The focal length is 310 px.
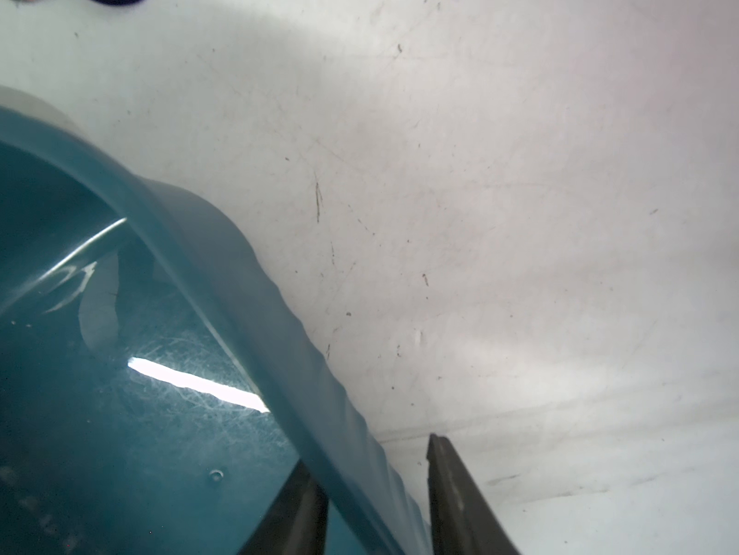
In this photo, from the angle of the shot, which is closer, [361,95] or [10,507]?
[361,95]

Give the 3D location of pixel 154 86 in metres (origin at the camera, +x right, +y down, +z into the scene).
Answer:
(-0.076, -0.063, 0.112)

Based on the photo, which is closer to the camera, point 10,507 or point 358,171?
point 358,171

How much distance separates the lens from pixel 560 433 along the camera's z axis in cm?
14.1

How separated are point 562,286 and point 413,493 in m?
0.112

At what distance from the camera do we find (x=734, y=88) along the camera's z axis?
4.47 inches

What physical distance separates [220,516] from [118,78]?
0.556ft

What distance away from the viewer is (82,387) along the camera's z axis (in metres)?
0.130

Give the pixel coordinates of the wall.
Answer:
(236, 268)

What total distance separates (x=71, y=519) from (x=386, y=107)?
21.6 centimetres

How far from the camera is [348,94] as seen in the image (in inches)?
4.47

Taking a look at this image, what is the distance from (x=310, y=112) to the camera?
0.115 metres

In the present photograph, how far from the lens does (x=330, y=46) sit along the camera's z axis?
111 mm

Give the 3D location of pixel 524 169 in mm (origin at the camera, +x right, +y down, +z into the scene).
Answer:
(61, -39, 119)

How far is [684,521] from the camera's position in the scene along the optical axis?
15.1cm

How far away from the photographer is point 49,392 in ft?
0.431

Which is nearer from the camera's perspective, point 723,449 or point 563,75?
point 563,75

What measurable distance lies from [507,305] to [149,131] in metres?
0.151
